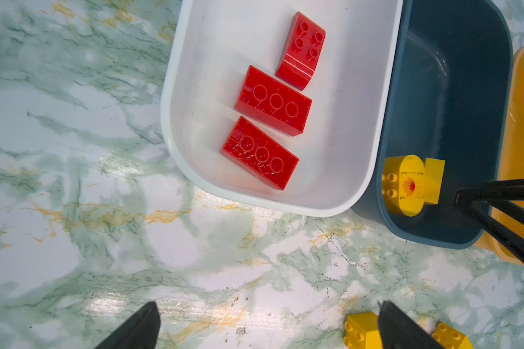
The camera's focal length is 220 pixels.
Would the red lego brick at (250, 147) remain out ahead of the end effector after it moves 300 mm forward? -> no
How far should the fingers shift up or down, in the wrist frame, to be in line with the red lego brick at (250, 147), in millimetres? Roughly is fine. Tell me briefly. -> 28 mm up relative to the gripper axis.
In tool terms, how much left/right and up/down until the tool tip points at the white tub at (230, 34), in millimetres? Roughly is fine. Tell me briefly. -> Shift it 31 mm to the left and 112 mm up.
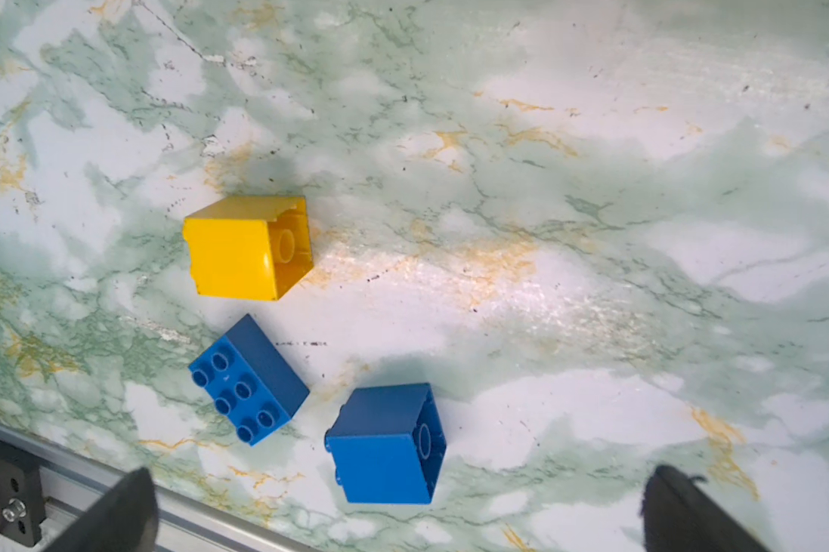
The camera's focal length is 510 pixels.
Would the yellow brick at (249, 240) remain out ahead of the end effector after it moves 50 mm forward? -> yes
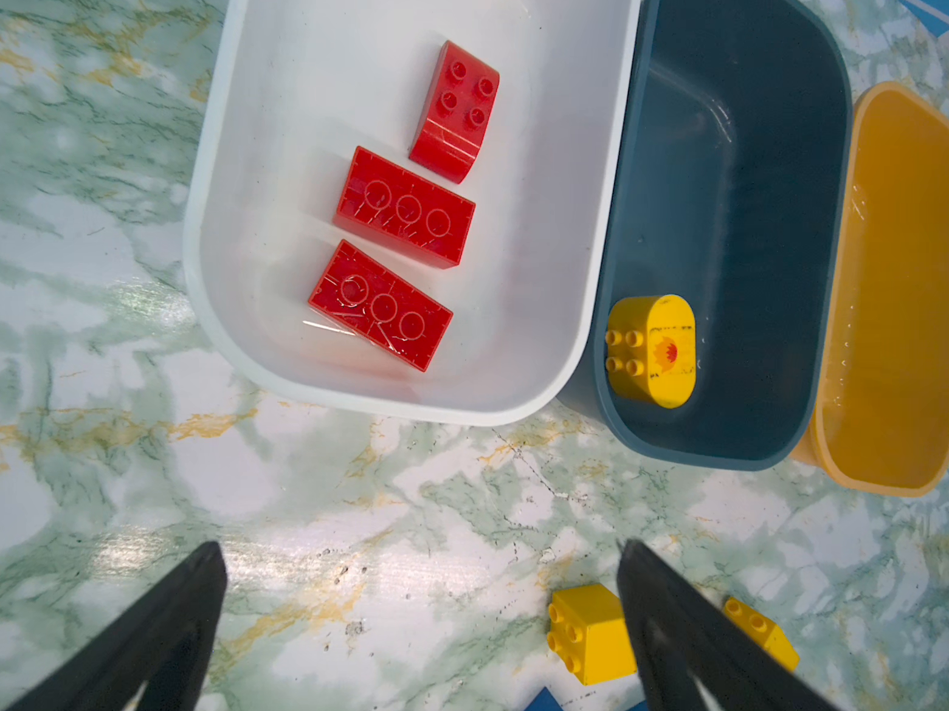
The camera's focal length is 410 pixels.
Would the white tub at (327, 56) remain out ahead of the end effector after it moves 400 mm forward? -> no
